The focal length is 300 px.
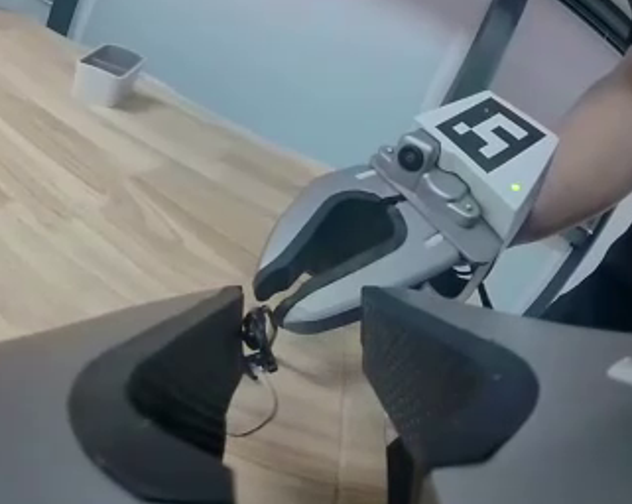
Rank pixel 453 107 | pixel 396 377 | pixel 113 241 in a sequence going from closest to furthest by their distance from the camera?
pixel 396 377 < pixel 453 107 < pixel 113 241

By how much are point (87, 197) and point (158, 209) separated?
7.6 centimetres

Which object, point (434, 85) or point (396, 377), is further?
point (434, 85)

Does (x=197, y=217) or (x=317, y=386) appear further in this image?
(x=197, y=217)

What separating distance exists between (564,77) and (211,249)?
140.3 centimetres

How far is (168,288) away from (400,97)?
3.366 ft

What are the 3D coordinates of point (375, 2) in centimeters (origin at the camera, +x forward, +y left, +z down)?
(78.9, -23.0, -85.7)

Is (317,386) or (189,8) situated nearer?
(317,386)

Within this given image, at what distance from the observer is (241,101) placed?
1.022 meters

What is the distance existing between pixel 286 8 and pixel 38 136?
971 millimetres

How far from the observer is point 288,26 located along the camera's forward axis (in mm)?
858

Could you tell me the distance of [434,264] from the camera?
165 mm

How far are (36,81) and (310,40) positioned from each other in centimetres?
88.4

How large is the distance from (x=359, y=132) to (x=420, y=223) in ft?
3.176

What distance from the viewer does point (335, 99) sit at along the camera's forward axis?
98.6cm

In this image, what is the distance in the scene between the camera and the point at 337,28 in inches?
33.46

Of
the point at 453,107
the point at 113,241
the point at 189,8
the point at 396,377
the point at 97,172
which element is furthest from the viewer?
the point at 189,8

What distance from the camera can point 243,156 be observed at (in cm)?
54.2

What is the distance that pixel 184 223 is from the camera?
0.311 m

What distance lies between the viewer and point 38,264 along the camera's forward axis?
0.587ft

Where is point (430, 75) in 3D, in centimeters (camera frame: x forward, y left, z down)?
(90.9, -43.3, -61.1)

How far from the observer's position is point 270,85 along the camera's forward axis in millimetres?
980

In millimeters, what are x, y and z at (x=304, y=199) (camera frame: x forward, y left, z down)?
(189, 8, -33)
